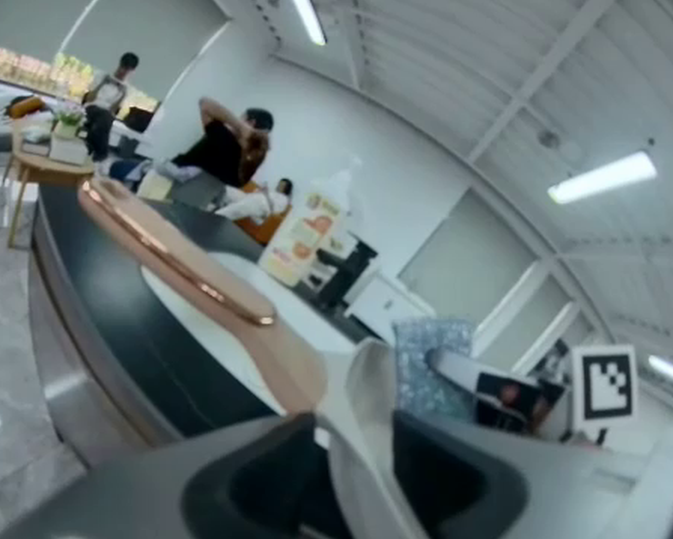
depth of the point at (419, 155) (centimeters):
288
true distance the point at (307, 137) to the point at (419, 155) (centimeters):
158
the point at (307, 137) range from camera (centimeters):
311
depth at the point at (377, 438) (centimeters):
23
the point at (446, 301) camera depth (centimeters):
296
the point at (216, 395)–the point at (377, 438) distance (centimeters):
20
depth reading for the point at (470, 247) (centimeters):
286
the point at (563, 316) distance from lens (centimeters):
253
